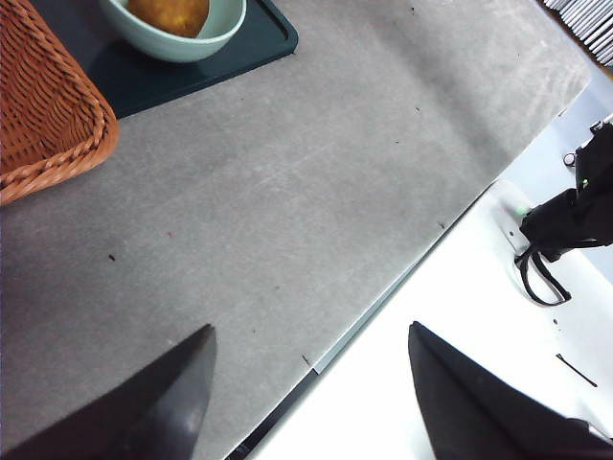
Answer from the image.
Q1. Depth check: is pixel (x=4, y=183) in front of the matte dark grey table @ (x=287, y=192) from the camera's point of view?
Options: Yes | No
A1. Yes

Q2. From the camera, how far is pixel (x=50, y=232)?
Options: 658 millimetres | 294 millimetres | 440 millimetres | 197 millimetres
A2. 294 millimetres

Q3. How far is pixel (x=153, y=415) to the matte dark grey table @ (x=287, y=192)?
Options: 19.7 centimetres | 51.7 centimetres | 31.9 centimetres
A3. 31.9 centimetres

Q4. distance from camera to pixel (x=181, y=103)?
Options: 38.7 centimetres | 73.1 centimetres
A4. 38.7 centimetres

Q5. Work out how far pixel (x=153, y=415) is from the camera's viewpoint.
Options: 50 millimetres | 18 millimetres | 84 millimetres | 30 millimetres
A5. 84 millimetres

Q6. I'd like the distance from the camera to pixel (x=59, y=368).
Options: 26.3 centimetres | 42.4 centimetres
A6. 26.3 centimetres

